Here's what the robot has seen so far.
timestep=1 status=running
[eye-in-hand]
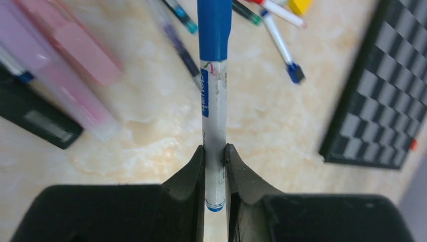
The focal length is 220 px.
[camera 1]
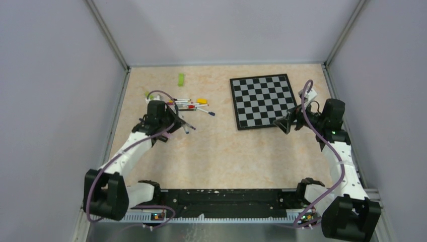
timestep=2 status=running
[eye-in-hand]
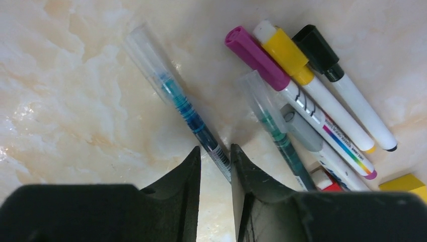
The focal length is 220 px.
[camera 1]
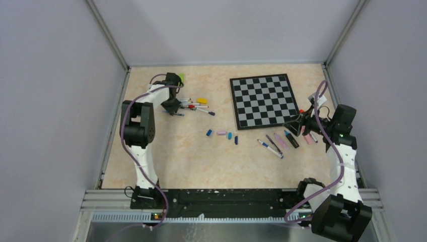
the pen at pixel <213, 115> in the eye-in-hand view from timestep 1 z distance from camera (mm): 124
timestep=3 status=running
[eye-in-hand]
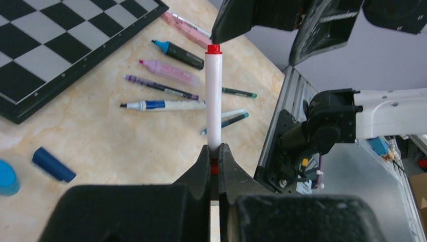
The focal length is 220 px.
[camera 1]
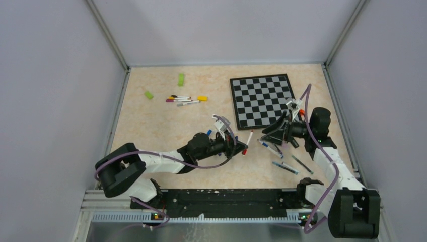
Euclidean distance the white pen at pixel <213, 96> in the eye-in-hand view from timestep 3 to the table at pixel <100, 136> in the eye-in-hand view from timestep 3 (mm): 183
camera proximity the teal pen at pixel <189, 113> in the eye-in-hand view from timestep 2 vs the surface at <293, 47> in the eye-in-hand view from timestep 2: surface at <293, 47> in the eye-in-hand view from timestep 2
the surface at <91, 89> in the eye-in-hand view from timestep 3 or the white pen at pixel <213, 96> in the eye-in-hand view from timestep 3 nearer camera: white pen at pixel <213, 96> in the eye-in-hand view from timestep 3
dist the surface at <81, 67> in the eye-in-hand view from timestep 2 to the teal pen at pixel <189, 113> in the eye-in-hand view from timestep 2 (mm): 68
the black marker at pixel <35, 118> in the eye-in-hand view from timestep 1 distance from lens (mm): 162
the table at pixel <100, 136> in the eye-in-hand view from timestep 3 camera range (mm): 252
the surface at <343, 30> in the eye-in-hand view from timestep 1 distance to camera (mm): 311
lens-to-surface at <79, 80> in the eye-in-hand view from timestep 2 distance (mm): 129
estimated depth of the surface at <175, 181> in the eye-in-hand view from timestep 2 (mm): 85
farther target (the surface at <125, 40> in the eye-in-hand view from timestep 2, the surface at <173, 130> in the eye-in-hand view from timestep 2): surface at <173, 130> in the eye-in-hand view from timestep 2
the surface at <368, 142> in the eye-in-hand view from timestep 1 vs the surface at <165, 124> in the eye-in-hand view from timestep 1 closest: surface at <165, 124> in the eye-in-hand view from timestep 1
